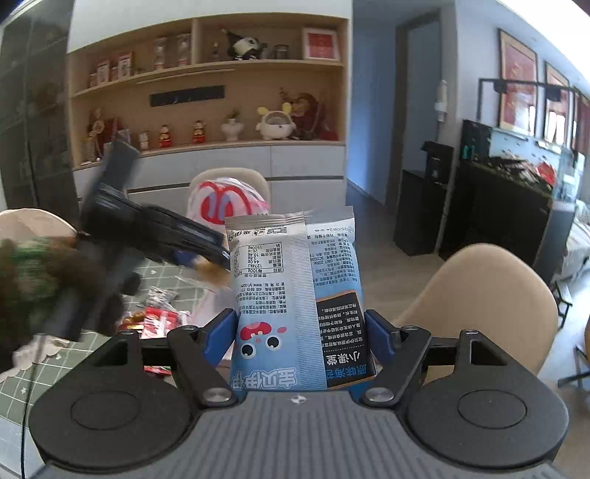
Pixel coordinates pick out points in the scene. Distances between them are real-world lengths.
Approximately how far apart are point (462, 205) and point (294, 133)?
1.47 meters

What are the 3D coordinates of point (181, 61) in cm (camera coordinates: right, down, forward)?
(-67.5, -108.4, 120.9)

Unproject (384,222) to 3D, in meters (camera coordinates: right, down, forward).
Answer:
(0.956, -0.295, 2.950)

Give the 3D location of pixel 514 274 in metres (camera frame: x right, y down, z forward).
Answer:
(0.450, 0.053, 0.442)

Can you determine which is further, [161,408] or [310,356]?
[310,356]

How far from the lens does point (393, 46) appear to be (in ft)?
8.03

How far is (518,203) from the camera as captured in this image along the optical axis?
4.468 ft

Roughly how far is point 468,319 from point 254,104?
159.1 cm

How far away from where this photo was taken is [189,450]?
0.124ft

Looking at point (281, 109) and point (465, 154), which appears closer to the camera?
point (281, 109)

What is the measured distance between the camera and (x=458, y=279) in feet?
1.91

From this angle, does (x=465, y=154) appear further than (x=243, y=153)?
Yes

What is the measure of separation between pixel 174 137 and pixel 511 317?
1833 millimetres

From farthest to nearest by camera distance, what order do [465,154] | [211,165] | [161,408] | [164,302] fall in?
1. [465,154]
2. [211,165]
3. [164,302]
4. [161,408]

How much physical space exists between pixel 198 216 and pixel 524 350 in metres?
0.72

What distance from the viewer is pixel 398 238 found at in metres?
2.46

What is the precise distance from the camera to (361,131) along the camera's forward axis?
3248 millimetres

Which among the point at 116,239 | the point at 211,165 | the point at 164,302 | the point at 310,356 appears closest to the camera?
the point at 310,356

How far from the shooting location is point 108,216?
0.584 ft

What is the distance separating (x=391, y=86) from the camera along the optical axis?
2.69 metres

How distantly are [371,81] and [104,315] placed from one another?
3366 millimetres

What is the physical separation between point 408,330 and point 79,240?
244 millimetres

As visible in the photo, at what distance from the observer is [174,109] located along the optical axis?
1.44m
